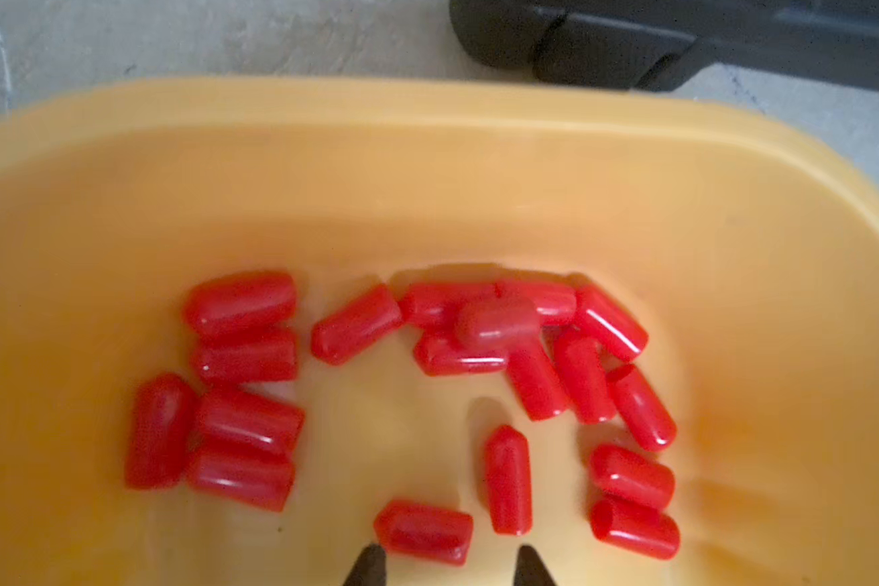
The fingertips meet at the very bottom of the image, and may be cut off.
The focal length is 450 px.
### Please say distance from gripper finger tip until the yellow tray at (17, 584).
Right now, the yellow tray at (17, 584) is 0.08 m from the gripper tips.

